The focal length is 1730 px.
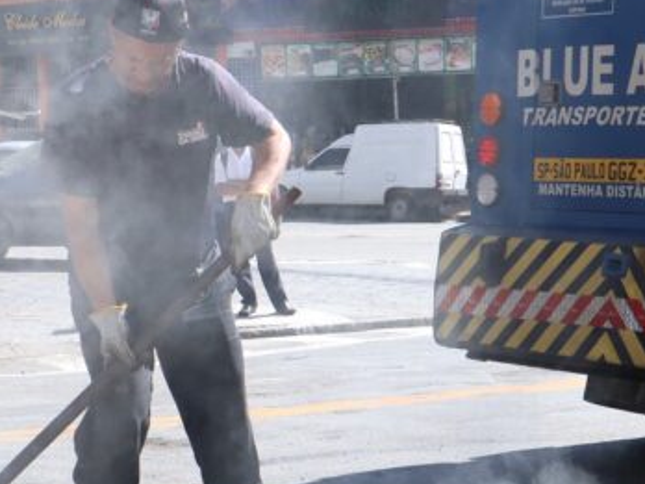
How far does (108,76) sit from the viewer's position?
4966 mm

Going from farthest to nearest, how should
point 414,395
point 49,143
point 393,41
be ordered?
point 393,41 > point 414,395 > point 49,143

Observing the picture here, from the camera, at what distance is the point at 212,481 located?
5.12 meters

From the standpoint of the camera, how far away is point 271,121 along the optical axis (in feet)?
17.1

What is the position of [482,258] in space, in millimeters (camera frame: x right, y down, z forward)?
(641, 67, 6931)

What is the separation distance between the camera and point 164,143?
16.4 ft

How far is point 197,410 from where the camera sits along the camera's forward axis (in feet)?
16.7

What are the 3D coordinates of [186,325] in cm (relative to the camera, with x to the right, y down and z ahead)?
(-39, 24, 501)

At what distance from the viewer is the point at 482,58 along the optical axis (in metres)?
7.26

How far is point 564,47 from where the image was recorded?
22.6ft

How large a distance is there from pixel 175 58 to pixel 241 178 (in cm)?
760

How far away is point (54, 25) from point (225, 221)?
13.3m

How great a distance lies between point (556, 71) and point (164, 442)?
241 cm

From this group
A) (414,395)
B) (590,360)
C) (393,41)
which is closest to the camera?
(590,360)

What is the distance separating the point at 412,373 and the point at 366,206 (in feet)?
65.6

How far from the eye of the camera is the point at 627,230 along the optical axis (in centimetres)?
666

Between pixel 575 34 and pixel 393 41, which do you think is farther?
pixel 393 41

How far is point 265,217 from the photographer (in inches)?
192

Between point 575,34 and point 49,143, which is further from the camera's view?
point 575,34

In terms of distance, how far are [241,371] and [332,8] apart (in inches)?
841

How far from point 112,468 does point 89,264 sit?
1.98ft

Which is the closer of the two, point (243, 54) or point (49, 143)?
point (49, 143)

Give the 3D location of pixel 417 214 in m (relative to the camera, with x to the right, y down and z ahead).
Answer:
(1.65, -0.48, 29.95)
